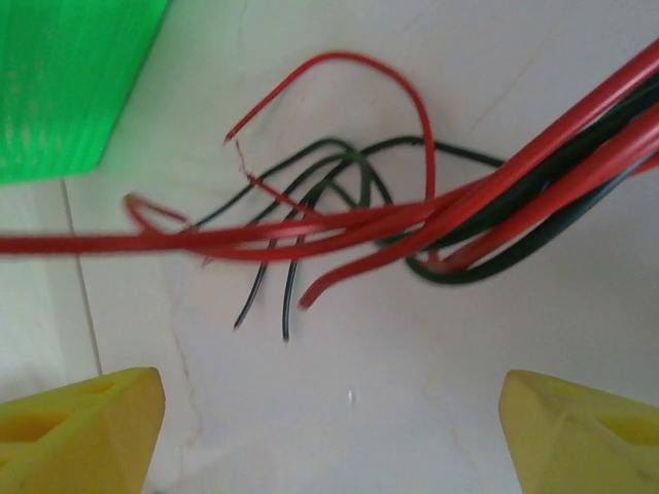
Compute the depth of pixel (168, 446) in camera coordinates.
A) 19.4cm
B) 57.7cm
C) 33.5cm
C)
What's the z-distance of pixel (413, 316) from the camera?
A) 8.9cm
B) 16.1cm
B)
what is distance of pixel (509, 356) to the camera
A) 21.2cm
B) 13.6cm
B)
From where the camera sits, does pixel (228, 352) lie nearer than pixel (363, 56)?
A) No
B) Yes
A)
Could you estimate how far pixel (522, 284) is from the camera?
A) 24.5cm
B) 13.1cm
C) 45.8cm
B)
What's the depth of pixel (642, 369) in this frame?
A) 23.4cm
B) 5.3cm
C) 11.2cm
C)
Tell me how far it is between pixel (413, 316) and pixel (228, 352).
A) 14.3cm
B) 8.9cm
A)
